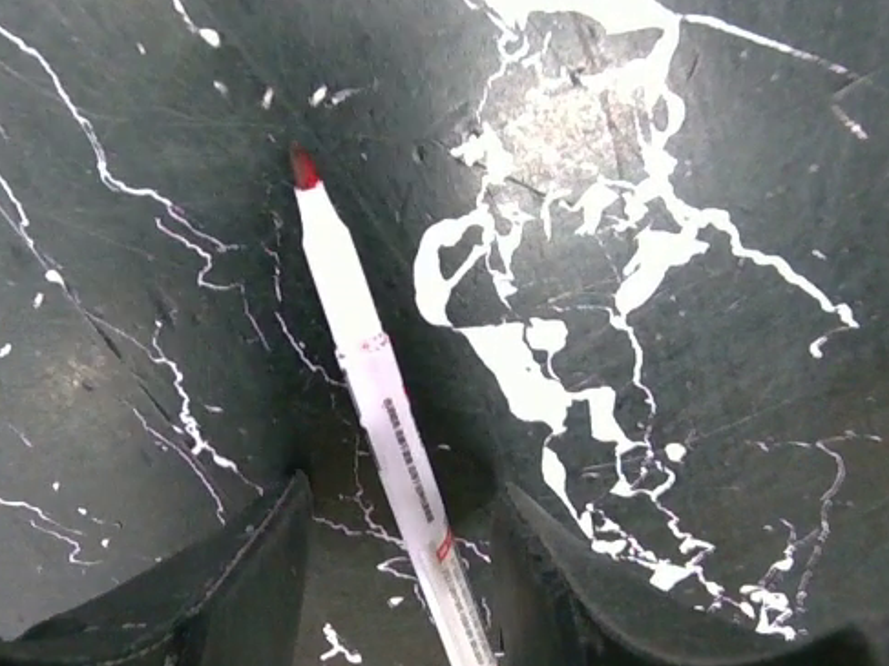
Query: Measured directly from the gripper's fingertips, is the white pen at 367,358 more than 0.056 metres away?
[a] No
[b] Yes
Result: [a]
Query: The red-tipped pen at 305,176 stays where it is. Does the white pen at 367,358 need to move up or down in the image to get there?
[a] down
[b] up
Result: [b]
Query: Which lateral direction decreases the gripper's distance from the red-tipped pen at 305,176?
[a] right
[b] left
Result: [b]
